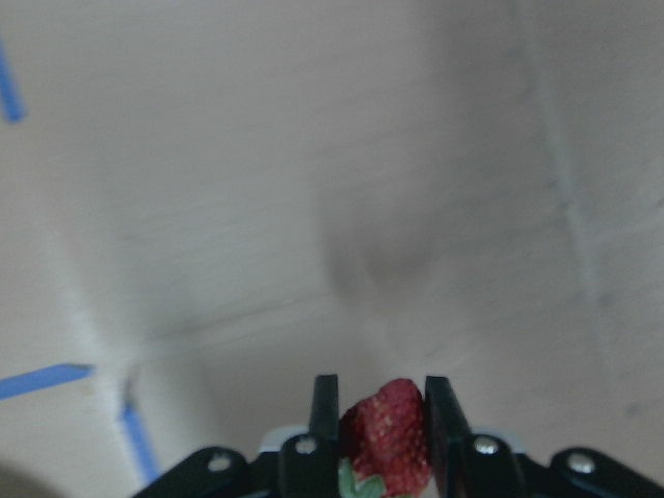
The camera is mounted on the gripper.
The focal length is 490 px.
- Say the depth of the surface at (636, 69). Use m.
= 0.213
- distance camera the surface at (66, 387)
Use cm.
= 23.6
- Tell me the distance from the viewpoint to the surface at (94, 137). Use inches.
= 8.6
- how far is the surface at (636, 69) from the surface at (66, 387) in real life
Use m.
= 0.302
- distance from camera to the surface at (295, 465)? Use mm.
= 100
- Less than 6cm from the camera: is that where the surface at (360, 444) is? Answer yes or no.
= No
